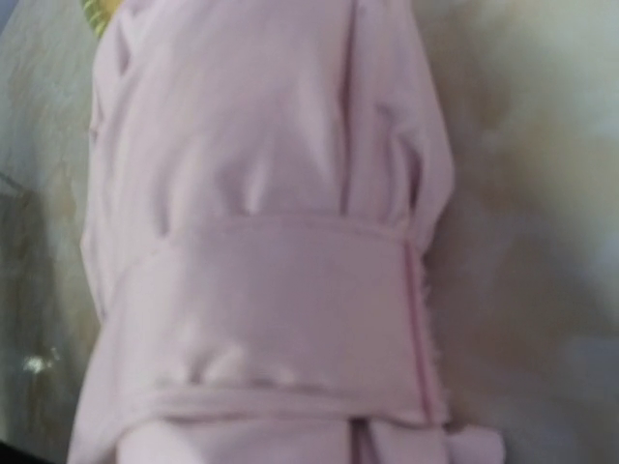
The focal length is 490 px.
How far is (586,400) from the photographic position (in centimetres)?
8.0

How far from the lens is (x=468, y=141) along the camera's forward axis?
0.107 metres

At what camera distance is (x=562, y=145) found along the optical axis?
9.3 cm

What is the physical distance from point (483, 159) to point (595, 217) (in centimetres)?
2.8

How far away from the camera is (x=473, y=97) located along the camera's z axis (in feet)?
0.356

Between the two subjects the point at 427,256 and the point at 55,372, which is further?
the point at 55,372

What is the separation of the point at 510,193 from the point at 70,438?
0.638 ft

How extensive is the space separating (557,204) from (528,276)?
0.61 inches

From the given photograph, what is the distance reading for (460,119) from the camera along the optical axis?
109mm

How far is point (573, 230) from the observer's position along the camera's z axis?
0.088 metres

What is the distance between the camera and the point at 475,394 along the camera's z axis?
0.093 meters

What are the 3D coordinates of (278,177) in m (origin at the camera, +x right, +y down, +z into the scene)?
(-0.004, -0.008, 0.072)

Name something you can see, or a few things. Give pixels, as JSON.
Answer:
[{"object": "strap band", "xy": [280, 318]}]

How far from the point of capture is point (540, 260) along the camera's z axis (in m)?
0.091

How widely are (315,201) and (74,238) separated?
0.191 meters

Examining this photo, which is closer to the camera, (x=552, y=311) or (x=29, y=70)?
(x=552, y=311)

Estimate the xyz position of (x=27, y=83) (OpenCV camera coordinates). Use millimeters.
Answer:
(-228, -123, 365)
